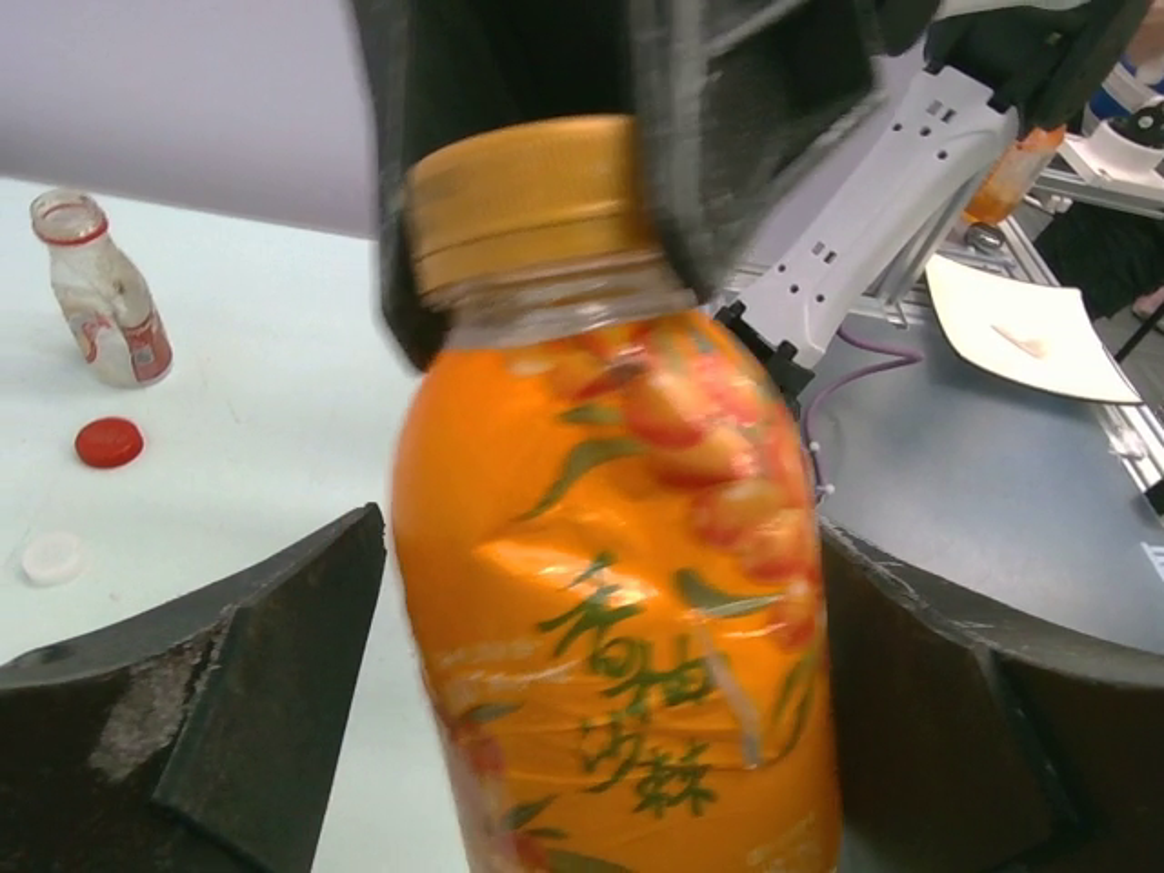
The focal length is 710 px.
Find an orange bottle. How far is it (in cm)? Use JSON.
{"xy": [604, 526], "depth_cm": 9.2}
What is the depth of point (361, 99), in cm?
69.3
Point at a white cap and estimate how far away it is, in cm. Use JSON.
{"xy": [55, 555], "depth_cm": 44.7}
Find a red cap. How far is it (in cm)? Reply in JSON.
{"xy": [106, 444], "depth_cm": 49.6}
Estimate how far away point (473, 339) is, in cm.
10.1
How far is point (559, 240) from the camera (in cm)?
9.2
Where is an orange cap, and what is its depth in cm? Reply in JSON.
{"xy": [542, 191], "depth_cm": 9.2}
